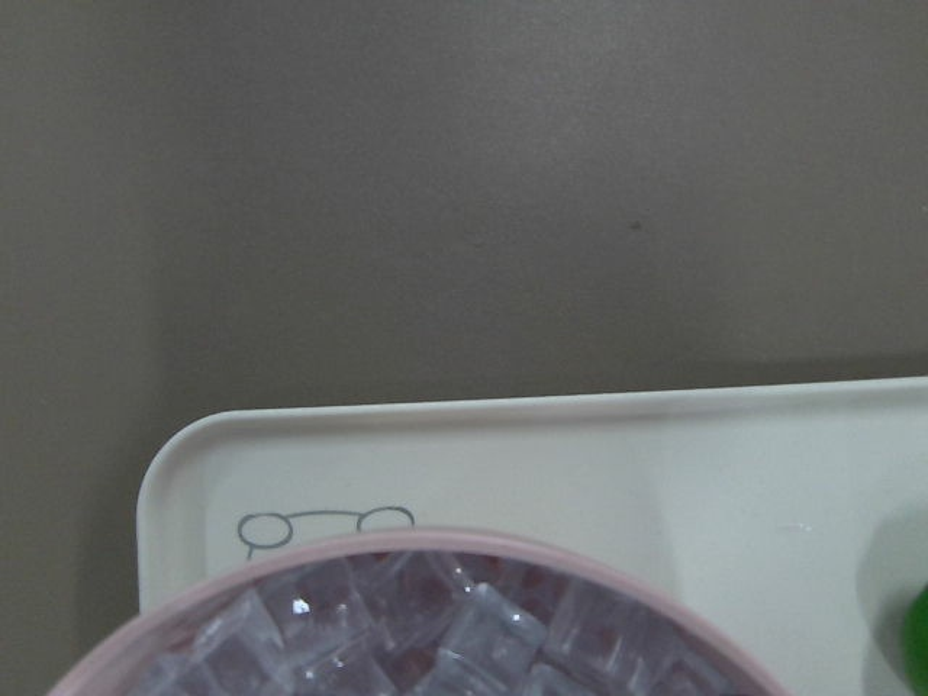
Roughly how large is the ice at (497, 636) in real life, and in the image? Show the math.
True size ≈ 2.1 cm
Edge pixels: (458, 614), (532, 657)
Size in the image = √((532 - 458)² + (657 - 614)²) = 86 px
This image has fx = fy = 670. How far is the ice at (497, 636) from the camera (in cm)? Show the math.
Distance from the camera = focal length × true size / size in the image = 670 × 2.1 / 86 = 16.4 cm
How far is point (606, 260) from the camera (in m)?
0.234
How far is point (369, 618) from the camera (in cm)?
16.6
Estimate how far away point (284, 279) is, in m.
0.236
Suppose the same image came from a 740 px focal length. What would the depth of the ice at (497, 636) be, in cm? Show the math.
Distance from the camera = focal length × true size / size in the image = 740 × 2.1 / 86 = 18.1 cm
